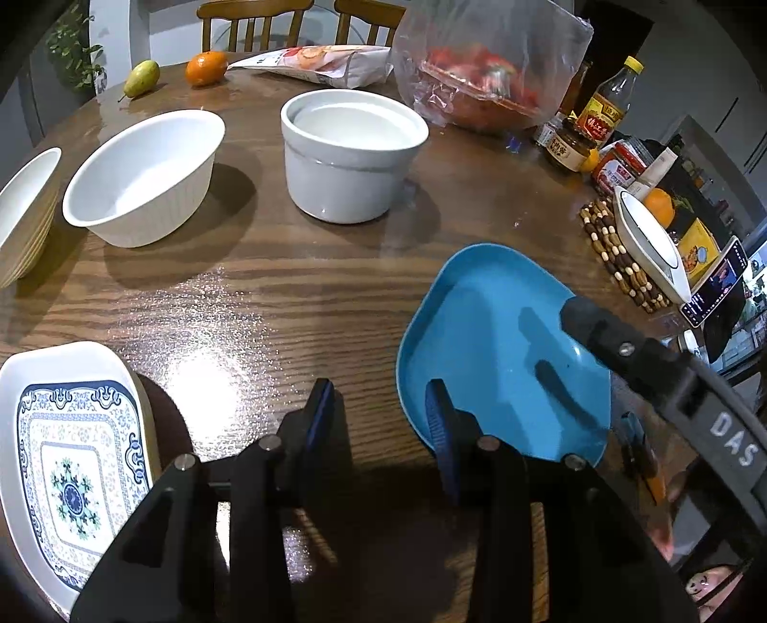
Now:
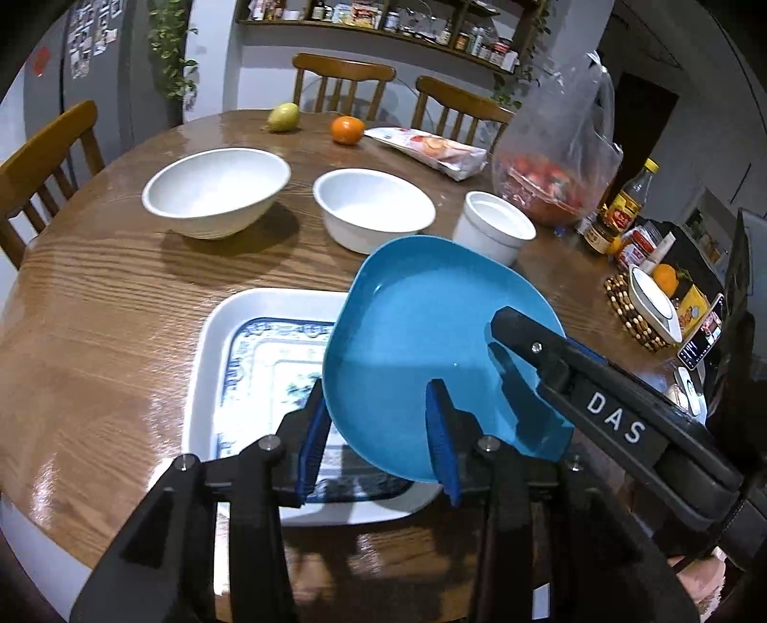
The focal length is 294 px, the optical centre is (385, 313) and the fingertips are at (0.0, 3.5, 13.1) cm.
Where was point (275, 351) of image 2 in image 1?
[39, 431]
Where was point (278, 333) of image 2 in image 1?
[39, 405]
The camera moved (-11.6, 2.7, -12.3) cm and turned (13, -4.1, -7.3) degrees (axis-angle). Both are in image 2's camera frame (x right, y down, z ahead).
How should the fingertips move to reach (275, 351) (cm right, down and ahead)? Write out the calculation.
Same point in image 1: (39, 431)
Lens distortion: too large to triangulate
Depth: about 18.0 cm
Right of the camera: about -7.1 cm
Down from the camera: about 2.5 cm
From the fingertips = (right, down, depth) - fingertips = (-7.1, 2.5, 18.0) - (0.0, 3.5, 13.1) = (-7.1, -1.0, 4.9) cm
Between the fingers? no
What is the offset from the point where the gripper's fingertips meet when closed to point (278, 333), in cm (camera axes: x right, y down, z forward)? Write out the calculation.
Same point in image 1: (39, 405)
Lens distortion: too large to triangulate
Depth: about 18.9 cm
Right of the camera: about -7.2 cm
Down from the camera: about 1.3 cm
From the fingertips = (right, down, depth) - fingertips = (-7.2, 1.3, 18.9) - (0.0, 3.5, 13.1) = (-7.2, -2.2, 5.8) cm
Between the fingers? no
